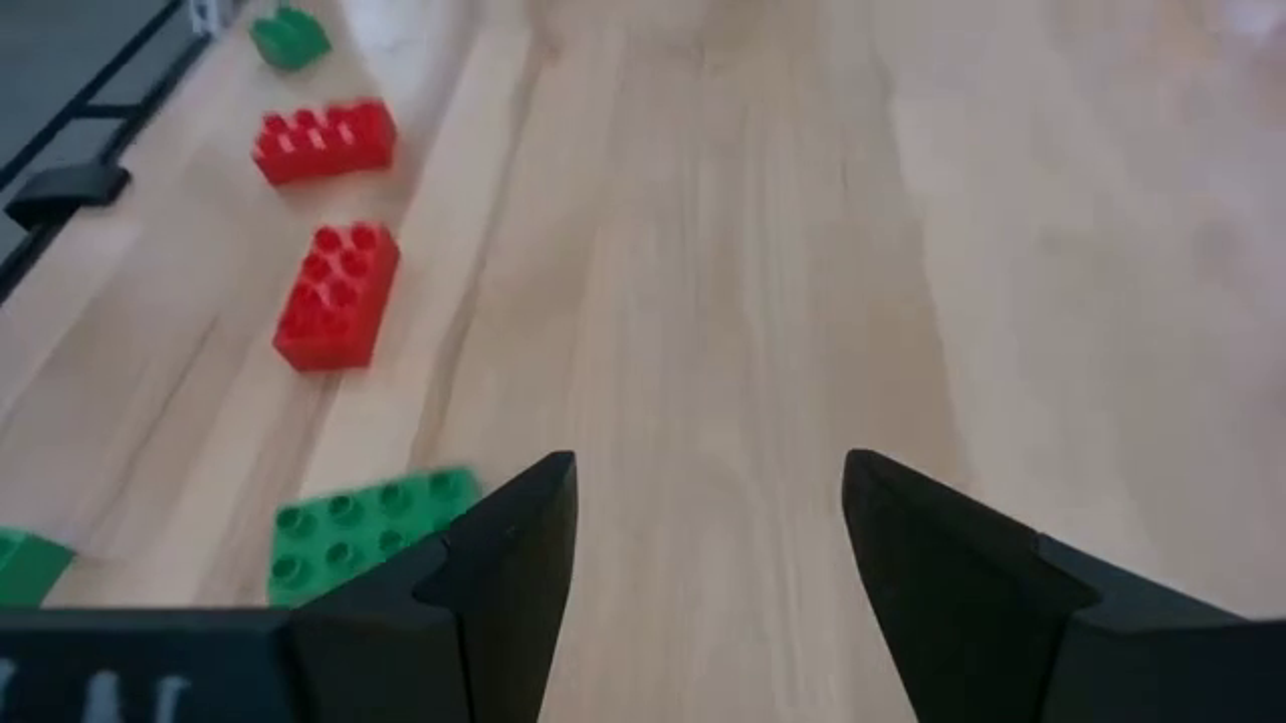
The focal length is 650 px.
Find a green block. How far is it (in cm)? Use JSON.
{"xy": [342, 533], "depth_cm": 20.0}
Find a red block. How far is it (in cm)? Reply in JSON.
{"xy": [328, 328], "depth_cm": 24.5}
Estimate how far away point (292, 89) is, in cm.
38.4
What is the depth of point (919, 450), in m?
0.219
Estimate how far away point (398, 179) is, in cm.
32.6
